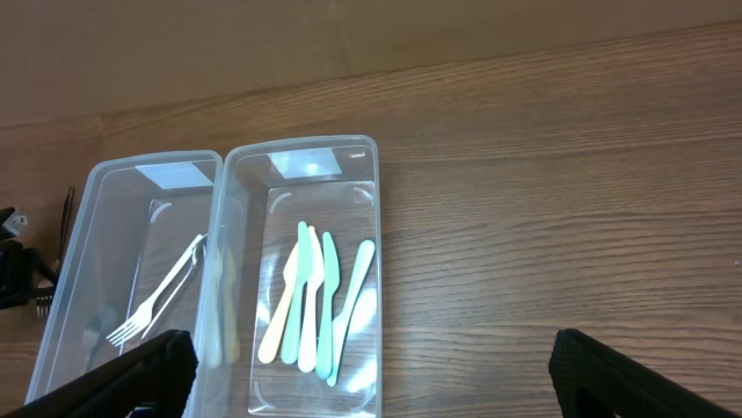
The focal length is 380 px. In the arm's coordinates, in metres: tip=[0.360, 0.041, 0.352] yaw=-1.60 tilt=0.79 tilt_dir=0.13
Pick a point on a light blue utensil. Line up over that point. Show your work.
Light blue utensil: at (366, 249)
Spot straight below the gripper: (418, 347)
Gap right in the image ≈ -0.060 m
Gap up in the image ≈ 0.115 m
Image right, in the arm's axes = (cos(yaw), sin(yaw)) = (cos(-1.60), sin(-1.60)) = (-0.029, -1.000)
Image up, in the arm's axes = (-sin(yaw), cos(yaw)) = (1.000, -0.029)
Move = gap right * image right + gap up * image up = -0.060 * (-0.029, -1.000) + 0.115 * (1.000, -0.029) = (0.117, 0.057) m
New position = tip + move = (0.360, 0.041) + (0.117, 0.057) = (0.477, 0.098) m
Distance to move = sqrt(0.117^2 + 0.057^2) = 0.130 m
Already lined up (within 0.02 m)? 0.130 >= 0.02, so no
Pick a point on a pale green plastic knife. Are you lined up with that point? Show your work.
Pale green plastic knife: at (292, 332)
Spot straight below the gripper: (418, 347)
Gap right in the image ≈ -0.150 m
Gap up in the image ≈ 0.015 m
Image right, in the arm's axes = (cos(yaw), sin(yaw)) = (cos(-1.60), sin(-1.60)) = (-0.029, -1.000)
Image up, in the arm's axes = (-sin(yaw), cos(yaw)) = (1.000, -0.029)
Move = gap right * image right + gap up * image up = -0.150 * (-0.029, -1.000) + 0.015 * (1.000, -0.029) = (0.019, 0.150) m
New position = tip + move = (0.360, 0.041) + (0.019, 0.150) = (0.379, 0.191) m
Distance to move = sqrt(0.019^2 + 0.150^2) = 0.151 m
Lined up (within 0.02 m)? 0.151 >= 0.02, so no
